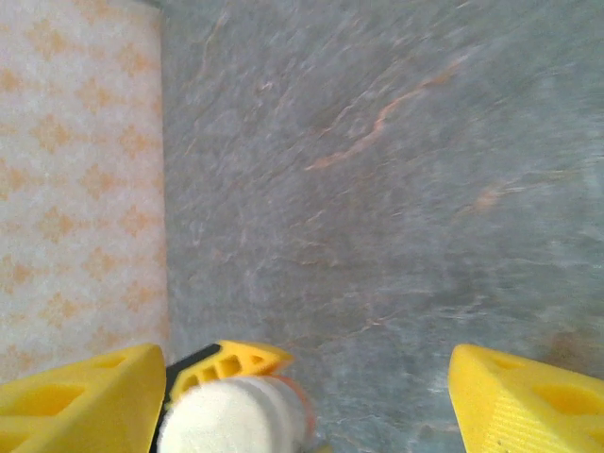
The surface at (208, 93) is 0.000 m above the work surface.
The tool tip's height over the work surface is 0.213 m.
